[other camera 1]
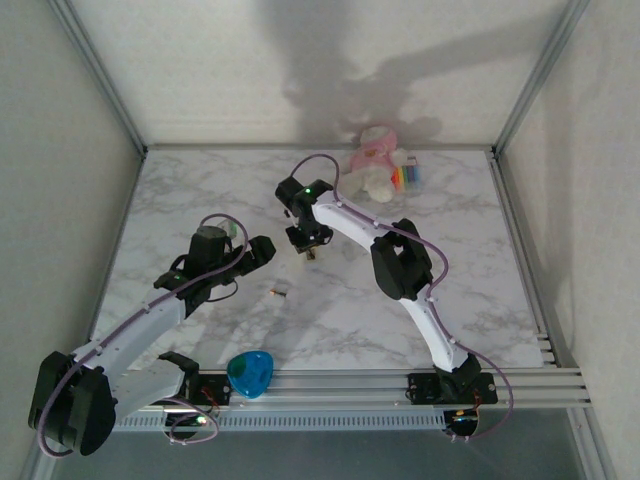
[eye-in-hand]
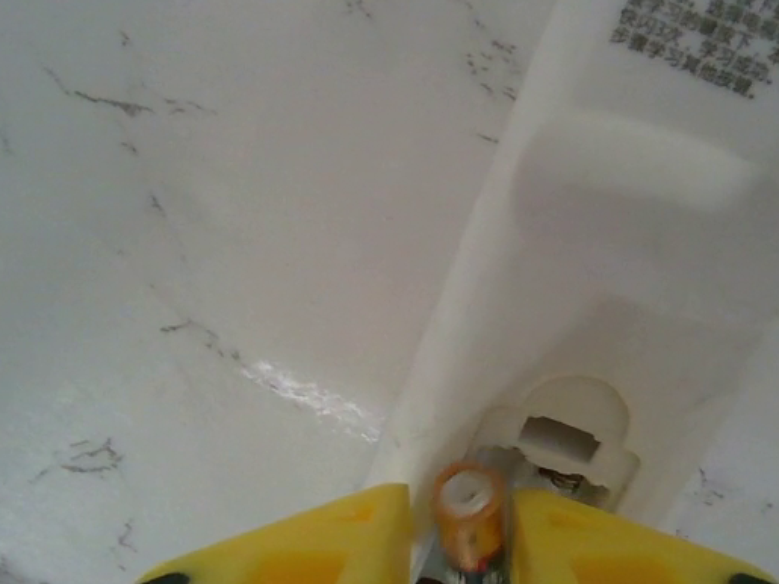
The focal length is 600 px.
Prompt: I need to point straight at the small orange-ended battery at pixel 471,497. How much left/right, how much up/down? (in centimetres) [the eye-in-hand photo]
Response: right by 0.1 centimeters, up by 0.9 centimeters

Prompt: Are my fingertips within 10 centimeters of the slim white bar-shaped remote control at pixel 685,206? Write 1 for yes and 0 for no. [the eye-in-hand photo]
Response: 1

